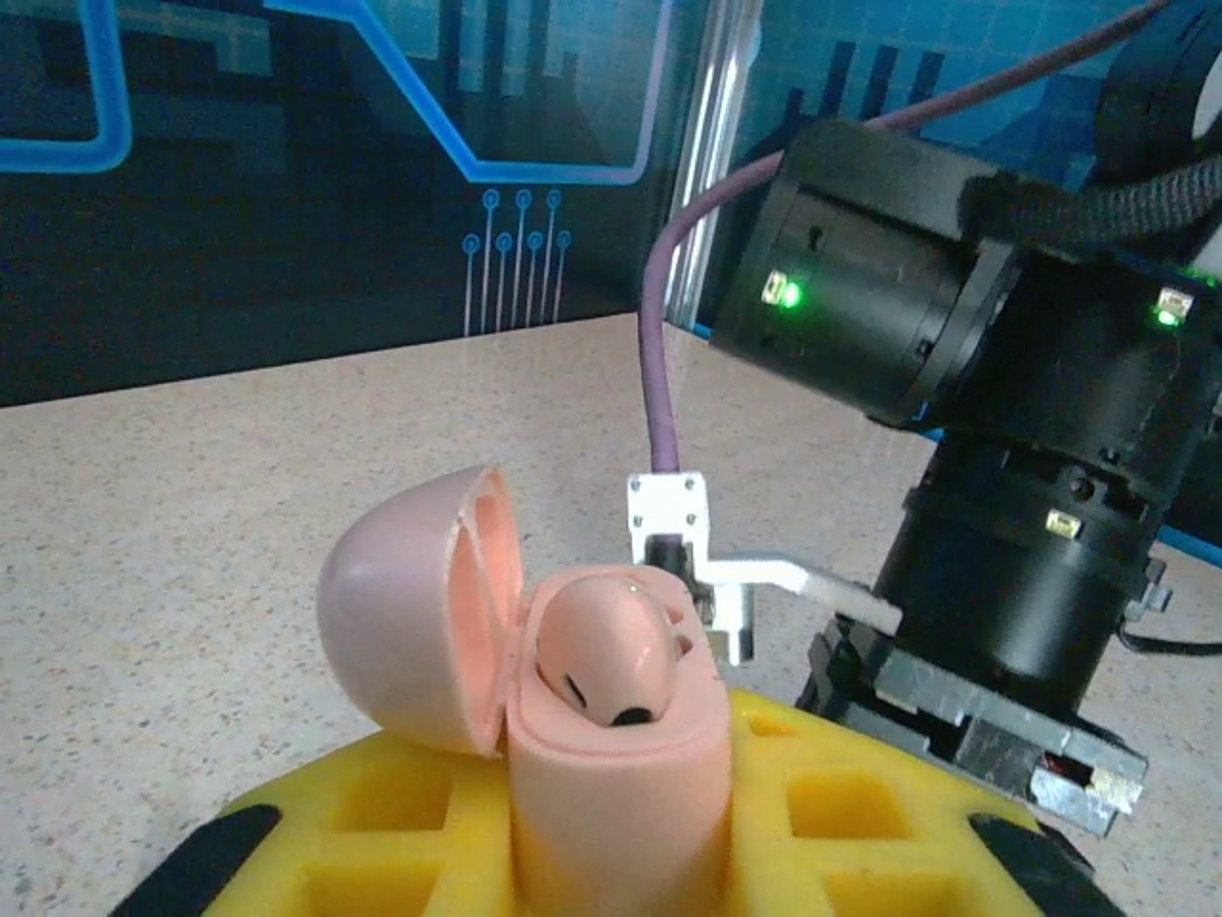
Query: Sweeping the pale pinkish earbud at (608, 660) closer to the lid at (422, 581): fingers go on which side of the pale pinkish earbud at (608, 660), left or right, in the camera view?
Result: right
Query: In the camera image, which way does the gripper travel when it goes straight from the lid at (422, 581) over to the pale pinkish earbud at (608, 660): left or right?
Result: right
